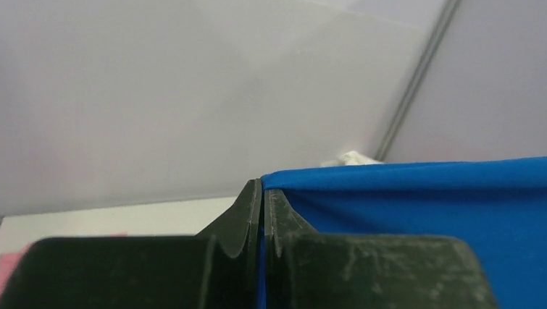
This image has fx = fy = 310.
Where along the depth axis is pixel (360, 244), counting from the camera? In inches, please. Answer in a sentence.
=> Relative to the camera, pixel (360, 244) sits at a depth of 1.3 in.
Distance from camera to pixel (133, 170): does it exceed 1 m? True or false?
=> false
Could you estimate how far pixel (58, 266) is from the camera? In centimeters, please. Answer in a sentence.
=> Pixel (58, 266) sits 3.2 cm from the camera.
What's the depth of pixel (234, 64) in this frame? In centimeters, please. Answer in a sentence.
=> The camera is separated from pixel (234, 64) by 77.3 cm.
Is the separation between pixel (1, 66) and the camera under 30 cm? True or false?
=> false
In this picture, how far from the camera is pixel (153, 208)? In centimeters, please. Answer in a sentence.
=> The depth of pixel (153, 208) is 86.0 cm.
